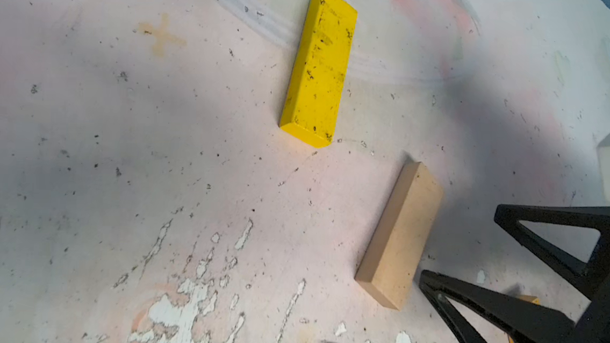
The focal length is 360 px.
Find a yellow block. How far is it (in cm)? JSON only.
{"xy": [308, 114], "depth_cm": 20.7}
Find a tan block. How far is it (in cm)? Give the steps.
Position in the image: (390, 259)
Endpoints: (376, 300), (428, 169)
Size in the image = √((428 - 376)² + (300 - 169)²) = 141 px
Actual size ≈ 9.1 cm
Distance from the camera = focal length × actual size / size in the image = 360 × 9.1 / 141 = 23.2 cm
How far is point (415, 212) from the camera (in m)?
0.240
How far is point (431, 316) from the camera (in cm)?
25.1
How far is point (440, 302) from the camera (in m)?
0.234
